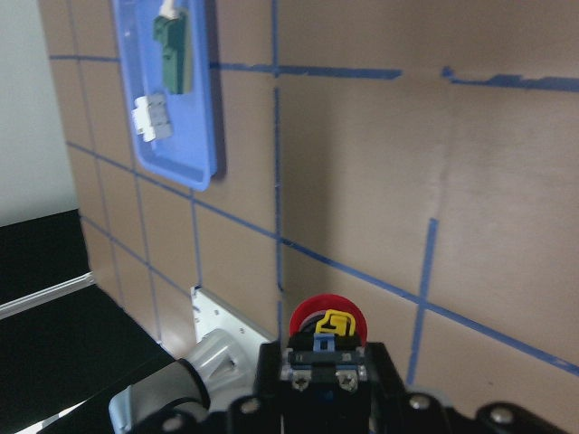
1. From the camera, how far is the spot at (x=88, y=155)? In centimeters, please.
113.8 centimeters
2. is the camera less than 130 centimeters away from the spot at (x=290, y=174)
Yes
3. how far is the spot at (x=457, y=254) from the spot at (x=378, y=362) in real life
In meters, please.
0.318 meters
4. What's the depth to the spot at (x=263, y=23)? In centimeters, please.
52.9 centimeters
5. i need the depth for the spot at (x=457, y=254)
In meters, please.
0.426 meters
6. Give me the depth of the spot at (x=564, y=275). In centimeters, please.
35.8 centimeters
